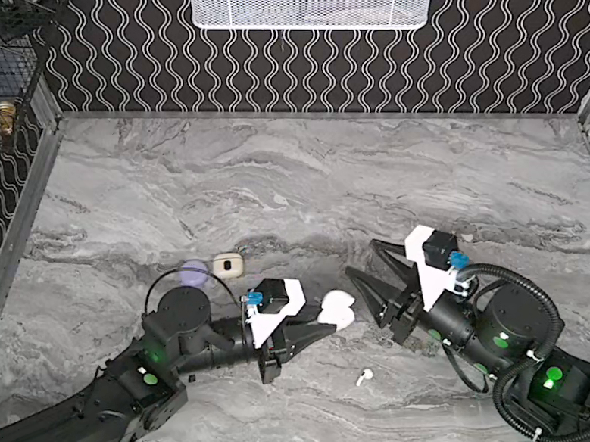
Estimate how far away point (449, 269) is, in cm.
58.6
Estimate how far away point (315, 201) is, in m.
1.092
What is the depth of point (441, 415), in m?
0.843
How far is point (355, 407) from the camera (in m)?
0.854
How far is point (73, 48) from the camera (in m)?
1.141
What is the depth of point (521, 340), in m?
0.536
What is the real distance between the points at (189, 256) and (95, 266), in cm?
16.5
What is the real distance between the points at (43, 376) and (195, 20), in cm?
61.9
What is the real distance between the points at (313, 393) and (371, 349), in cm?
11.7
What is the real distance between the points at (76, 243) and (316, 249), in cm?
44.1
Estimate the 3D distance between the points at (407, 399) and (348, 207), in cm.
36.5
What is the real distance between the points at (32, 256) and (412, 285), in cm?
71.6
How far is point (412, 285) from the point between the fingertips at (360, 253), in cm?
8.6
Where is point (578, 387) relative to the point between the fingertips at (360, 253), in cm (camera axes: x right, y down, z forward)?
20.2, 11.7, -12.9
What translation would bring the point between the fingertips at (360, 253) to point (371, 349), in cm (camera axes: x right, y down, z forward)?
4.3, 18.2, 20.8
